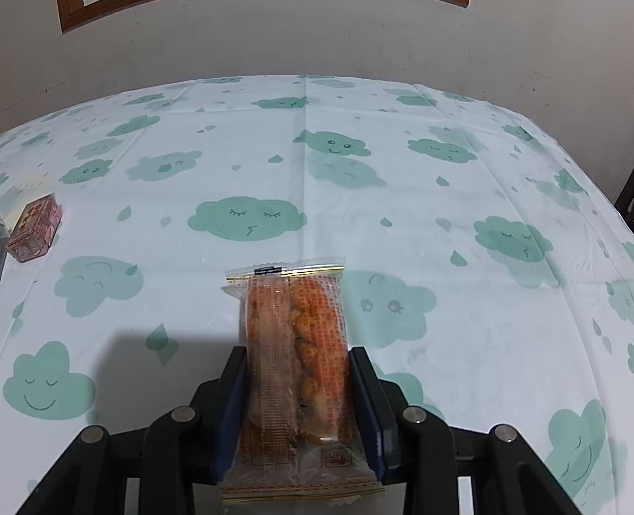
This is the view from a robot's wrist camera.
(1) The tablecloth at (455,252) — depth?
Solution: 17.7 centimetres.
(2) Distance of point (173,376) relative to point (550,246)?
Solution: 25.9 centimetres.
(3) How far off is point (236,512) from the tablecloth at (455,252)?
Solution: 17.4 centimetres.
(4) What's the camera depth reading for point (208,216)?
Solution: 18.6 centimetres.
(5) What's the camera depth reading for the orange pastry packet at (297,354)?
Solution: 10.8 centimetres.
